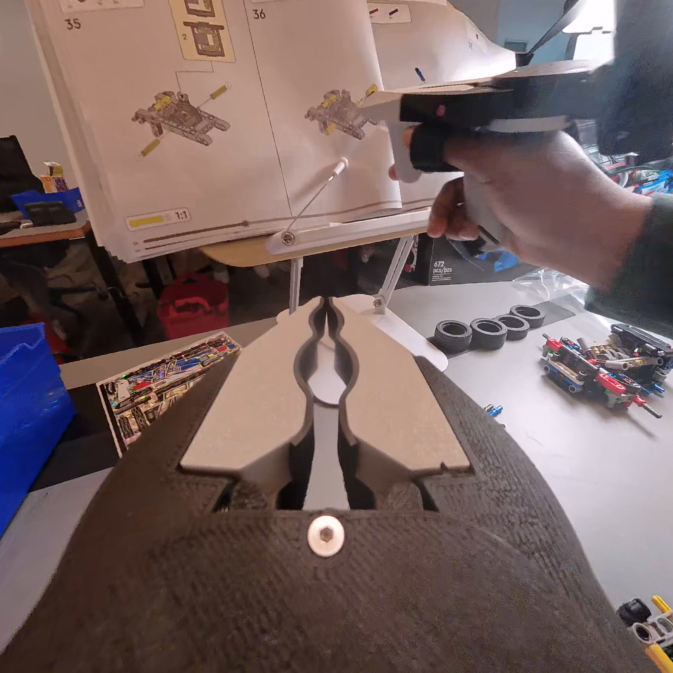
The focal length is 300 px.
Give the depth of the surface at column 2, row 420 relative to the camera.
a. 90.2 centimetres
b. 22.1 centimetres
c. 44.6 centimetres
b

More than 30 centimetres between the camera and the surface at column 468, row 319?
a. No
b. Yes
b

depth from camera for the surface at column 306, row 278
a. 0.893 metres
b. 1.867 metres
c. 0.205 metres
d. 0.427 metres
b

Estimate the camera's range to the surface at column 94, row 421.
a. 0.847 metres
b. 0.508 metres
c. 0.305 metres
c

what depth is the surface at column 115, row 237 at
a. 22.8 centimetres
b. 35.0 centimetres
a

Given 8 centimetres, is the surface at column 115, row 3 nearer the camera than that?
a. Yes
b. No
b

